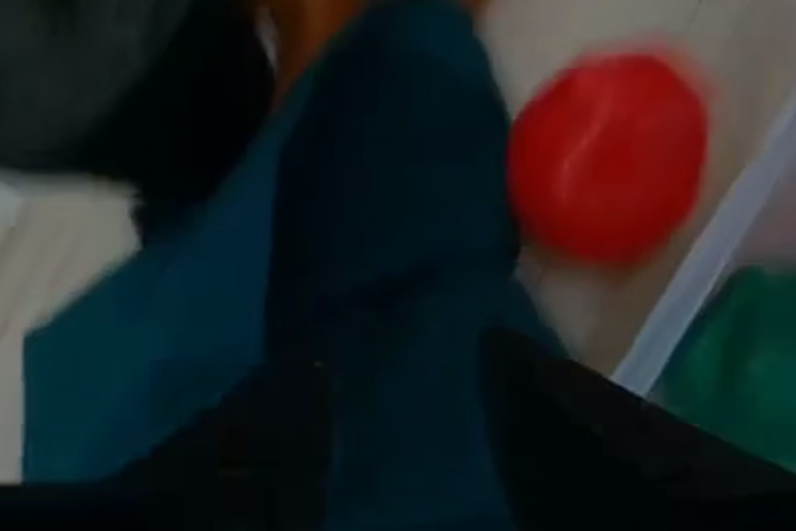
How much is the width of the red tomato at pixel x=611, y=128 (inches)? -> about 2.1 in
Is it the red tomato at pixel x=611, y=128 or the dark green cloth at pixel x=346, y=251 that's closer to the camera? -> the red tomato
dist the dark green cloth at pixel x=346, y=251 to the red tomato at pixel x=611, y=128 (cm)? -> about 9.0 cm
